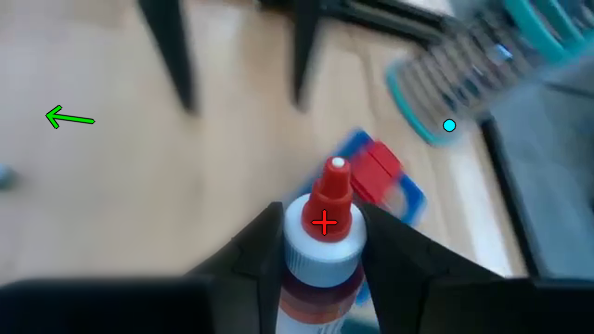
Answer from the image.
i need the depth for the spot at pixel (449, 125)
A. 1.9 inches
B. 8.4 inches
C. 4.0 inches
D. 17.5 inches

D

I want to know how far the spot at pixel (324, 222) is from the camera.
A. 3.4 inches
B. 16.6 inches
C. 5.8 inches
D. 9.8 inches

A

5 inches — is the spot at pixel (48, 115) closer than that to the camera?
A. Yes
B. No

B

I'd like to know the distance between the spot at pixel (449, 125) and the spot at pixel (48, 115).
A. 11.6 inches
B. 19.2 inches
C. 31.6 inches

B

